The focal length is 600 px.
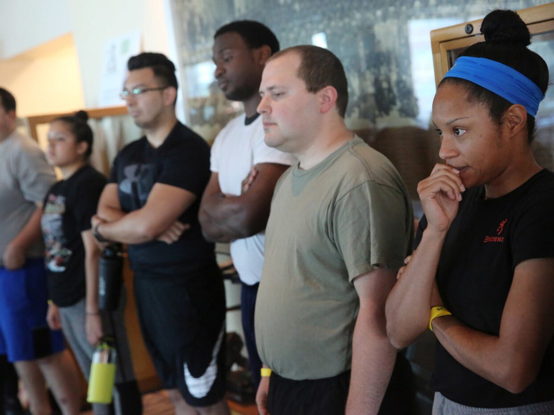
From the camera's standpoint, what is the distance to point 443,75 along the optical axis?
5.45 ft

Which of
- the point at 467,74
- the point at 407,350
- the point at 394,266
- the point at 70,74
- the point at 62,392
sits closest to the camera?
the point at 467,74

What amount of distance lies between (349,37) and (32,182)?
6.34ft

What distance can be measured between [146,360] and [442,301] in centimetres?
260

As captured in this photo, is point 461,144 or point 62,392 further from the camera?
point 62,392

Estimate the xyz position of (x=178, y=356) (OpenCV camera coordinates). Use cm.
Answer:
(-38, 57, 231)

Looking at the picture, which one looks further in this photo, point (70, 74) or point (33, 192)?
point (70, 74)

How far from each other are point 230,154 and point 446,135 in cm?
110

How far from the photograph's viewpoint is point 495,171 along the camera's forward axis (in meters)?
1.12

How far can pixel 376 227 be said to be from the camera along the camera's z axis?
1.38 m

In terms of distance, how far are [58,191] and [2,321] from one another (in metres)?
0.82

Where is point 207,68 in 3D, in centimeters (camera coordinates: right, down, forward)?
(-37, -73, 318)

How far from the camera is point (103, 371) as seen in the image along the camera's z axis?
256 cm

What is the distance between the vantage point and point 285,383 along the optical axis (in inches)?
63.4

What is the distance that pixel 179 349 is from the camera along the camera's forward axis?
2.31 m

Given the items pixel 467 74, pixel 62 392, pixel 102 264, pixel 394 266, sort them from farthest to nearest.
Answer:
pixel 62 392
pixel 102 264
pixel 394 266
pixel 467 74

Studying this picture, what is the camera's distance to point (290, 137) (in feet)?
5.19

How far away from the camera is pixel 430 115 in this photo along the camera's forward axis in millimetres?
1886

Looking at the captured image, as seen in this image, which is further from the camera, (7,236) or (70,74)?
(70,74)

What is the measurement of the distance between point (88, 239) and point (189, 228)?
2.13ft

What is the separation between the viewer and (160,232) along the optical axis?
223 cm

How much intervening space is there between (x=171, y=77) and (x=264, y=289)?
120 centimetres

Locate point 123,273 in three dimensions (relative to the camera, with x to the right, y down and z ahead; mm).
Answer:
(-680, 294, 2659)
